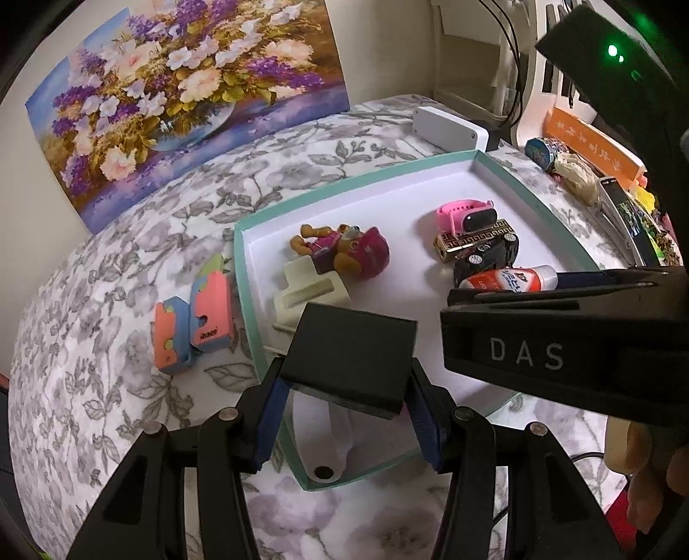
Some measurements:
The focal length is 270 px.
> Depth of the point at <448, 123> from the viewer, in cm?
27.6
> Depth of the point at <209, 370> from the viewer, in cm?
19.4
> Depth of the flat black square box near <351, 356> from the viewer, in cm?
10.0
> Depth of the point at <296, 164> from the viewer, in cm?
32.4
> Depth of the point at <197, 165> from the viewer, in cm?
38.5
> Depth of the point at <296, 487> from the viewer, in cm?
14.4
